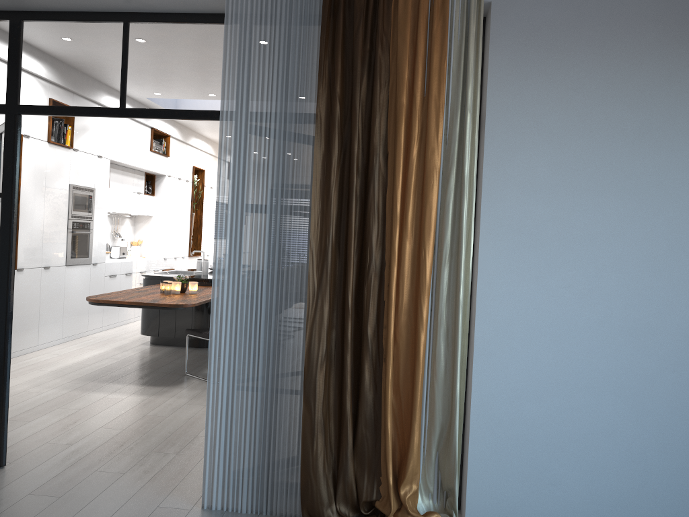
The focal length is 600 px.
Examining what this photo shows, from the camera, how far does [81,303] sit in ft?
25.3

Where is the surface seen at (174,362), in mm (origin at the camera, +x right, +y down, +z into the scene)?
(-1871, 1317, 6570)

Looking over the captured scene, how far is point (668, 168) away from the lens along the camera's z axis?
9.72 feet

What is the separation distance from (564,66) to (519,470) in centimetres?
206

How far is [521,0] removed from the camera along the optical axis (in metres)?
3.03

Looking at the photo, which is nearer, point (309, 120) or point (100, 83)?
point (309, 120)

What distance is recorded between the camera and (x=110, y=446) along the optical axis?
3962 millimetres

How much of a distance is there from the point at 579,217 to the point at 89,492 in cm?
299

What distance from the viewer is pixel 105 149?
8.15 m

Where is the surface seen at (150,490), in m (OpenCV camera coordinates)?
(-1.08, 1.38, 3.33)

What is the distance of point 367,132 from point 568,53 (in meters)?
1.09

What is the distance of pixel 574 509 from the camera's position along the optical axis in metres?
3.01

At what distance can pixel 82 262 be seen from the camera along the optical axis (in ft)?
25.2

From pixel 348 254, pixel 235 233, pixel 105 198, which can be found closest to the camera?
pixel 348 254

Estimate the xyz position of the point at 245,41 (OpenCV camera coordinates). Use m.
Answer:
(-0.52, -1.06, 3.14)

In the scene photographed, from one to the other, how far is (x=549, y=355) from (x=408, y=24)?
181cm

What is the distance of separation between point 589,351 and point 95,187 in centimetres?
681

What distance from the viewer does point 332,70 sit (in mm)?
2988

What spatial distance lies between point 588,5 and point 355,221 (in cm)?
160

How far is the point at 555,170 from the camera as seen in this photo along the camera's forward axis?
3.02 meters

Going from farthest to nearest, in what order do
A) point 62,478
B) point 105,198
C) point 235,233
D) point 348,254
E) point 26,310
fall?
1. point 105,198
2. point 26,310
3. point 62,478
4. point 235,233
5. point 348,254

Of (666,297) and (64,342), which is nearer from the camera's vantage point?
(666,297)
